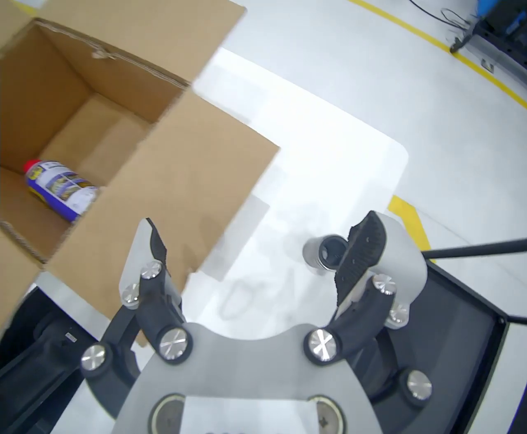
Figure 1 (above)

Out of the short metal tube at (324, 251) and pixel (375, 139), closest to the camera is the short metal tube at (324, 251).
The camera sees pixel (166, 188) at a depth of seven inches.
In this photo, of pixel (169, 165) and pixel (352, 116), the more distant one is pixel (352, 116).
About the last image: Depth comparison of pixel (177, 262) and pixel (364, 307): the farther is pixel (177, 262).
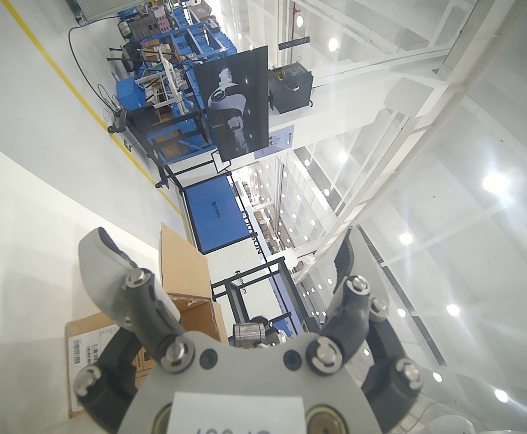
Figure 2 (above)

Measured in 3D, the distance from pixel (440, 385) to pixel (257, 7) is three hundred eighty-four inches.
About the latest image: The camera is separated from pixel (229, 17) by one hundred eighty-seven inches.
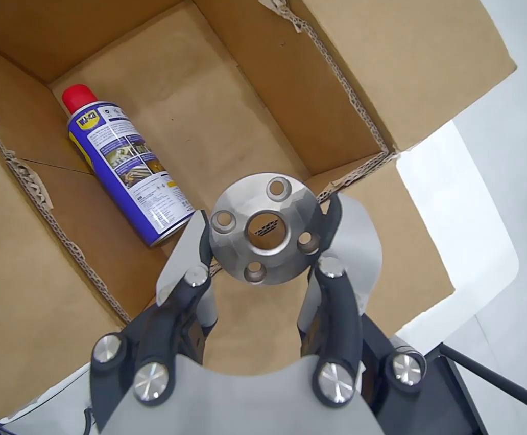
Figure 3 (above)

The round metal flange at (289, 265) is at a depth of four inches.
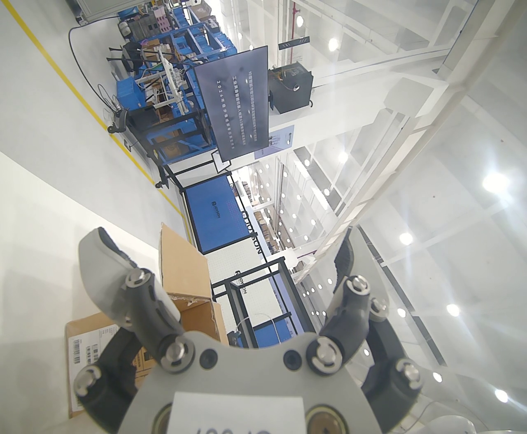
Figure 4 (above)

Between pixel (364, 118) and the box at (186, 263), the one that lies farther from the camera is pixel (364, 118).
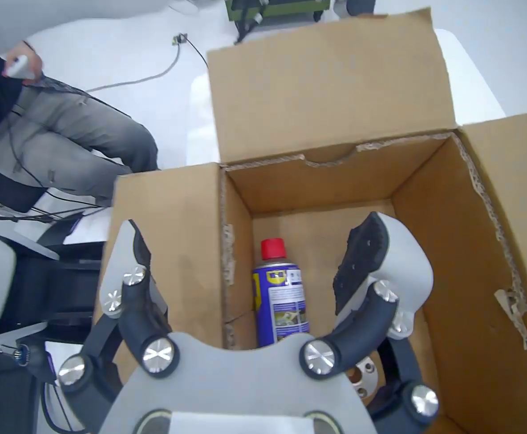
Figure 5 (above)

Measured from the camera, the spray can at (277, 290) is ten inches away.
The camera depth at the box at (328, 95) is eight inches.
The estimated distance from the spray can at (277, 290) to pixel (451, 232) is eight inches.
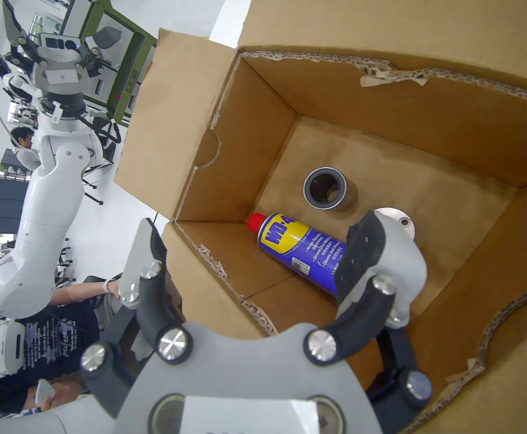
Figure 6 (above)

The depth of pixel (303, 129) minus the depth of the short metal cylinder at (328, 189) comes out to two inches.
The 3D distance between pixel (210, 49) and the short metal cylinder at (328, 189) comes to nine inches.
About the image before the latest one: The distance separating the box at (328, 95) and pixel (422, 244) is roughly nine inches.
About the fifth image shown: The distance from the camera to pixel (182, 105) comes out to fifty inches.
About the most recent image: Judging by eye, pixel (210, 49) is nine inches from the camera.
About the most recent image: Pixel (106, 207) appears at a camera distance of ninety-three inches.
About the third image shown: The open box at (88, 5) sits nine inches from the camera.
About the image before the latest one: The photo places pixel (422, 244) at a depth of eleven inches.
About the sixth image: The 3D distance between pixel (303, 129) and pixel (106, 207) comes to one hundred eleven inches.
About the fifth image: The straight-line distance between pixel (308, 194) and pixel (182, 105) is fifty-two inches.
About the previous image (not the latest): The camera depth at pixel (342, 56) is eight inches.
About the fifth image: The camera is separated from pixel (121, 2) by sixty-eight inches.
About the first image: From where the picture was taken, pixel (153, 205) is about seven inches away.
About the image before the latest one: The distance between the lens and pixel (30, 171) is twenty-two inches.
